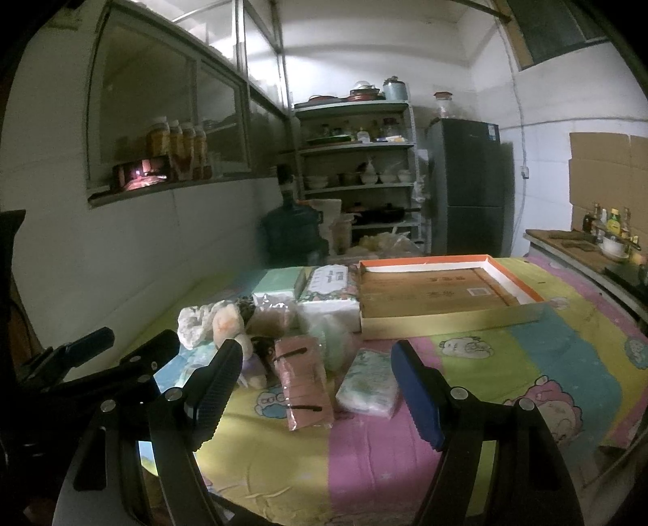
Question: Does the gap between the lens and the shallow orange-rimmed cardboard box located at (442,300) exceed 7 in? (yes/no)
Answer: yes

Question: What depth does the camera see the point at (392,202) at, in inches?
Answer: 87.1 in

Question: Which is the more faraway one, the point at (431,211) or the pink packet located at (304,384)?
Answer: the point at (431,211)

